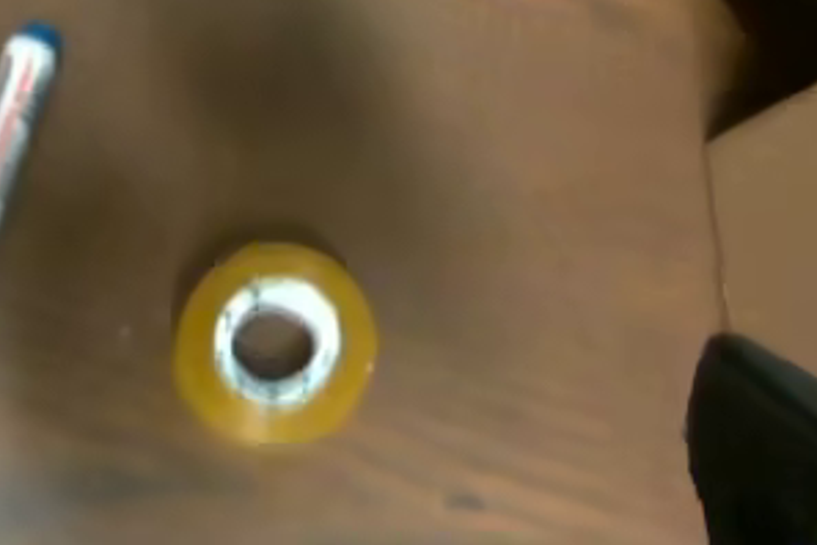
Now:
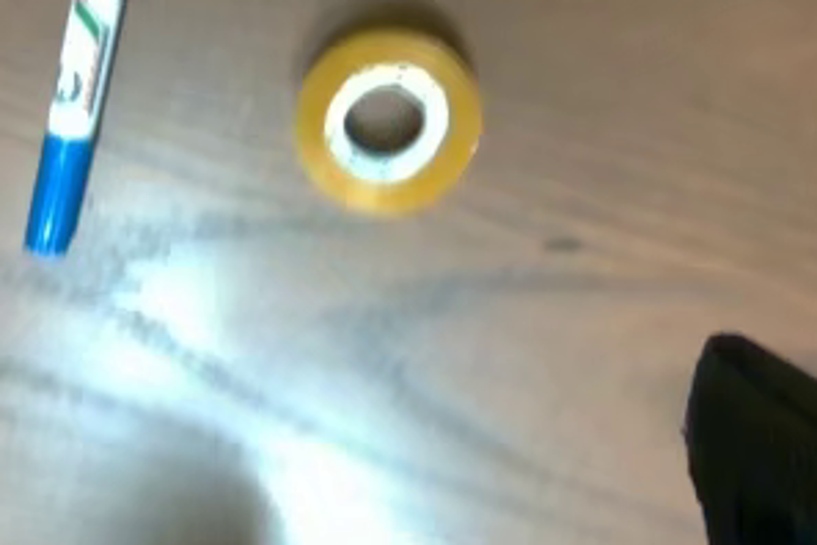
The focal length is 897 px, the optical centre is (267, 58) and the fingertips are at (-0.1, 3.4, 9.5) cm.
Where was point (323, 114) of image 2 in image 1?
[210, 330]
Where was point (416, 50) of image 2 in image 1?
[309, 264]
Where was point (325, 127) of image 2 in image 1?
[214, 345]
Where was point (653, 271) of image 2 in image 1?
[561, 534]
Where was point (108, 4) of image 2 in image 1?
out of view
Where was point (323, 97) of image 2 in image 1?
[210, 313]
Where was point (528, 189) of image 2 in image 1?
[425, 433]
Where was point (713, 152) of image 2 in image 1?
[601, 395]
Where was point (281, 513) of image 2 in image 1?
out of view
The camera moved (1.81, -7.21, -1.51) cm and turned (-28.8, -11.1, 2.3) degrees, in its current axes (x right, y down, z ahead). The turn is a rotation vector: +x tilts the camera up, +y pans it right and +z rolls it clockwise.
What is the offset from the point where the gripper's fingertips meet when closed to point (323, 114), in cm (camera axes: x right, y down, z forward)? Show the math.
Match in image 1: (210, 330)
Lens distortion: small
Corrected for the turn = (210, 330) rotated by (28.8, 11.1, -2.3) degrees = (389, -134)
Parallax in y = -134 - 114 = -248 px
Pixels from centre = -134 - 58 = -192 px
Depth = (focal length × move down - pixels from centre × move ahead) / parallax = (897 × (-7.21) - (-192) × (-1.51)) / (-248) = (-6467.37 - 289.92) / (-248) = -6757.29 / (-248) = 27.2 cm
Right of the camera = (x - centre x) × depth / focal length = (323 - 267) × 27.2 / 897 = 1.7 cm
Down from the camera = (y - centre y) × depth / focal length = (114 - 58) × 27.2 / 897 = 1.7 cm
From the fingertips = (right, down, depth) - fingertips = (1.7, 1.7, 27.2) - (-0.1, 3.4, 9.5) = (1.8, -1.7, 17.7) cm
Between the fingers? no
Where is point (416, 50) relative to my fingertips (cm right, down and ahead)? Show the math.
Match in image 1: (309, 264)
Lens distortion: small
Corrected for the turn = (309, 264) rotated by (28.8, 11.1, -2.3) degrees = (492, -205)
Parallax in y = -205 - 50 = -255 px
Pixels from centre = -205 - 58 = -263 px
Depth = (focal length × move down - pixels from centre × move ahead) / parallax = (897 × (-7.21) - (-263) × (-1.51)) / (-255) = (-6467.37 - 397.13) / (-255) = -6864.5 / (-255) = 26.9 cm
Right of the camera = (x - centre x) × depth / focal length = (416 - 267) × 26.9 / 897 = 4.5 cm
Down from the camera = (y - centre y) × depth / focal length = (50 - 58) × 26.9 / 897 = -0.2 cm
From the fingertips = (right, down, depth) - fingertips = (4.5, -0.2, 26.9) - (-0.1, 3.4, 9.5) = (4.6, -3.6, 17.4) cm
Between the fingers? no
